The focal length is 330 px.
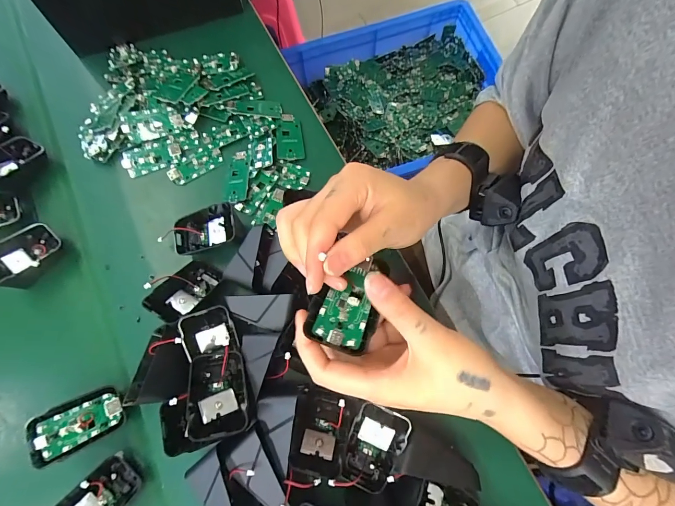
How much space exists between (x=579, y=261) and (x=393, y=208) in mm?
138

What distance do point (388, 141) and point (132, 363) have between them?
62.6cm

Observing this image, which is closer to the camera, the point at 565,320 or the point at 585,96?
the point at 585,96

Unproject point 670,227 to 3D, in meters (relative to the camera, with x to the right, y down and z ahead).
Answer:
(0.176, -0.014, 0.174)

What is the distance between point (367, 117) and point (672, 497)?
719mm

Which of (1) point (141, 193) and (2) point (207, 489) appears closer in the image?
(2) point (207, 489)

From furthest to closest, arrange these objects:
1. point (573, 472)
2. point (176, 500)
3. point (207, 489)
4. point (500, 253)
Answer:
point (500, 253) > point (176, 500) > point (207, 489) > point (573, 472)

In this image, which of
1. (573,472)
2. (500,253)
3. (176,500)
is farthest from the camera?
(500,253)

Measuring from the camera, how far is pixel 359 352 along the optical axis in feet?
0.68

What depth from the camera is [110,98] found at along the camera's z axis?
1.336 feet

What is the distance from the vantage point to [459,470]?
261mm

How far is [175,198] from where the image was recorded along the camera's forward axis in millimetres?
376

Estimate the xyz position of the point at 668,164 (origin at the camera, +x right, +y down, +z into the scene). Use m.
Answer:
(0.171, -0.046, 0.170)

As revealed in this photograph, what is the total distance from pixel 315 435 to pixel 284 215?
19.5cm

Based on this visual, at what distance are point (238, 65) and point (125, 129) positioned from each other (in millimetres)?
160

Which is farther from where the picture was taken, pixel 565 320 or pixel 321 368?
pixel 565 320

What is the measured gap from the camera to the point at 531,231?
27.0cm

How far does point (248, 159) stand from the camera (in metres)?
0.38

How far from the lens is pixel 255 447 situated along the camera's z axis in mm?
265

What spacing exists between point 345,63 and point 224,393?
0.82m

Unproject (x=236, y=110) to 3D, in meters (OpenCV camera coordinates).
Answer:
(-0.123, -0.173, 0.403)

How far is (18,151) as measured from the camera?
38.8 centimetres

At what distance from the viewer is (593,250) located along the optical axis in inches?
8.85
